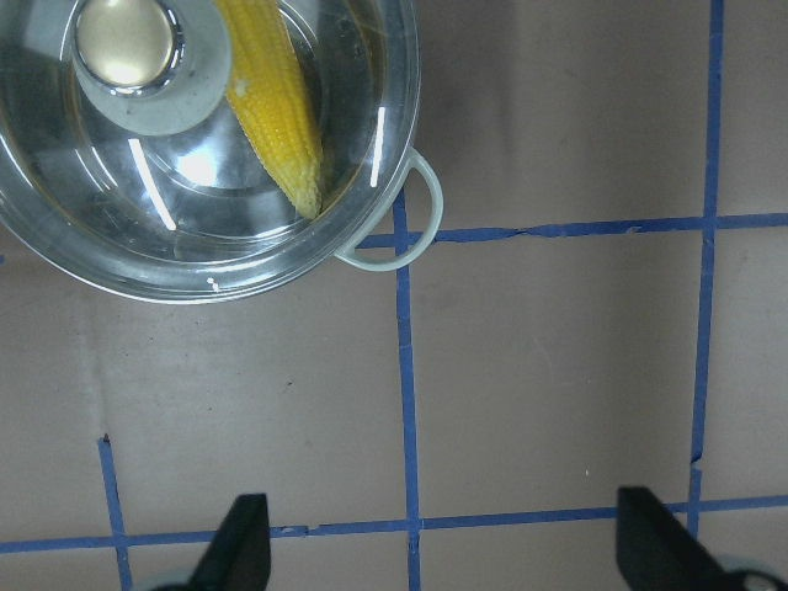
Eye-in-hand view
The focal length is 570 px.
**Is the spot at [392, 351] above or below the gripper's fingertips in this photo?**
Above.

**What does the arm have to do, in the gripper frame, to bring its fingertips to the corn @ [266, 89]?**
8.5 centimeters to the left, 15.4 centimeters up and 17.7 centimeters forward.

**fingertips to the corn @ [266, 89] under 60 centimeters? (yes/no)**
Yes.

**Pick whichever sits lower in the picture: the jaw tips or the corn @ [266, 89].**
The jaw tips.

